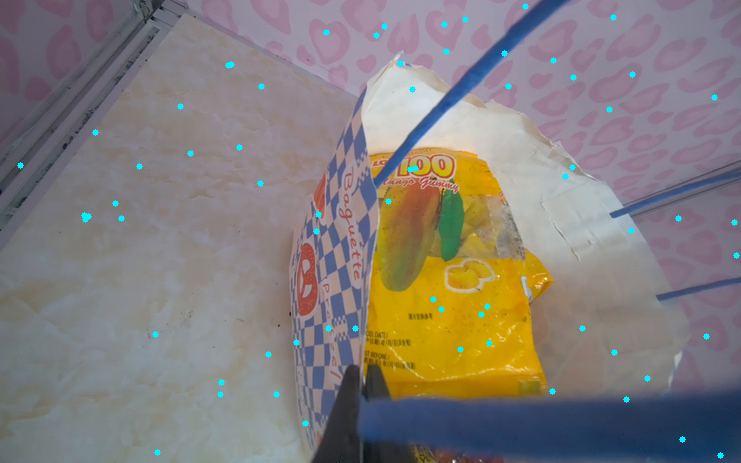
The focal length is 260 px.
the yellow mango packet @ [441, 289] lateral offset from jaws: Right: 2.1in.
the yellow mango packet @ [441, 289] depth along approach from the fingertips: 2.8in.
